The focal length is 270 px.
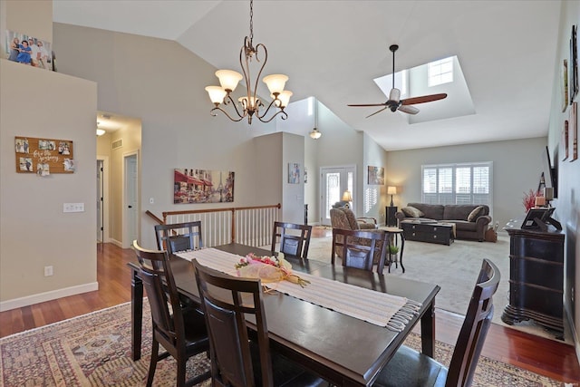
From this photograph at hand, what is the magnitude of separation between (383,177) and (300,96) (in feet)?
15.2

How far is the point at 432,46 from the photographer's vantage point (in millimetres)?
4539

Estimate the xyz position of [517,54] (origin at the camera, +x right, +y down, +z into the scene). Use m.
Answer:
(3.58, -2.18, 4.29)

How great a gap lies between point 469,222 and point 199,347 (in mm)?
7315

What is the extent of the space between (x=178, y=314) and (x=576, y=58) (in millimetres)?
3673

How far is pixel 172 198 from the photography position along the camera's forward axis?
562 cm

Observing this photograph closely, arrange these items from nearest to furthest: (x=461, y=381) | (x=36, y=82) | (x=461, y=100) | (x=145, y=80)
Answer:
(x=461, y=381)
(x=36, y=82)
(x=145, y=80)
(x=461, y=100)

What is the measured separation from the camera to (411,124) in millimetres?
7379

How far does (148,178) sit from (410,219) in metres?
6.37

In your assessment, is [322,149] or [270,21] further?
[322,149]

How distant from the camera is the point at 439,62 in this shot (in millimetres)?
6738

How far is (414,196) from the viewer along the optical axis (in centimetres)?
914

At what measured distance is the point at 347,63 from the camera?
17.4ft

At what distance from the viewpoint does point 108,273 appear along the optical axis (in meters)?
4.21

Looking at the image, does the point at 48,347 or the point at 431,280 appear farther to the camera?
the point at 431,280

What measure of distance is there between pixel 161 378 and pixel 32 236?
2522mm

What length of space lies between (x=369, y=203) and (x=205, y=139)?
5513 mm

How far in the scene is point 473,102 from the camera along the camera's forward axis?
5.88 metres

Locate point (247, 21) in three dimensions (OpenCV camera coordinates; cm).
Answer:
(-72, -293, 464)

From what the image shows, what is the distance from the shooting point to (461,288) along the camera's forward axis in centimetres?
360

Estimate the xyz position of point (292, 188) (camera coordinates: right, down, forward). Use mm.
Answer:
(56, -111, 6703)

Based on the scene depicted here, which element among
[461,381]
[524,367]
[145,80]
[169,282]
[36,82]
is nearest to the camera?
[461,381]

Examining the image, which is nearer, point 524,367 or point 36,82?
point 524,367
